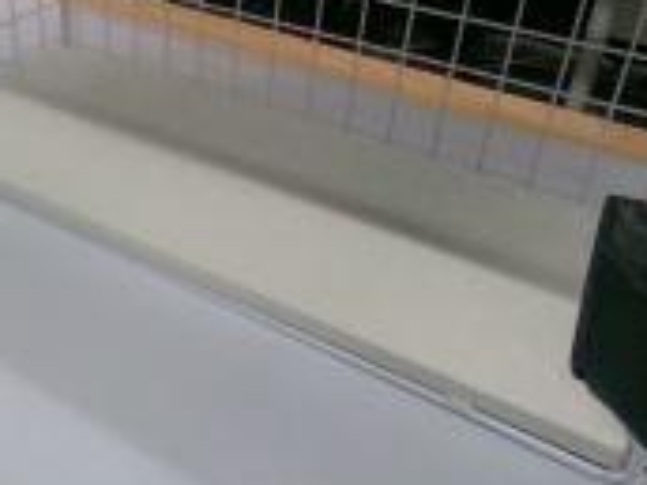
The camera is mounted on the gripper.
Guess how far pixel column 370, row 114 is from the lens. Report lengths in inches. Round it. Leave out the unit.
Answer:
20
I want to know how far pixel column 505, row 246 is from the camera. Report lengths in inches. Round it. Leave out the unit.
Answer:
16
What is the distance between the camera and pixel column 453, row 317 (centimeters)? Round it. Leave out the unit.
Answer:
35
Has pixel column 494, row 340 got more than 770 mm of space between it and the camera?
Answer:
No
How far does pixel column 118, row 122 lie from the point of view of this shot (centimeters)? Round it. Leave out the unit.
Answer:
46
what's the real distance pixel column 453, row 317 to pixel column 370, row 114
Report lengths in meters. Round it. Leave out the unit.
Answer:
0.20
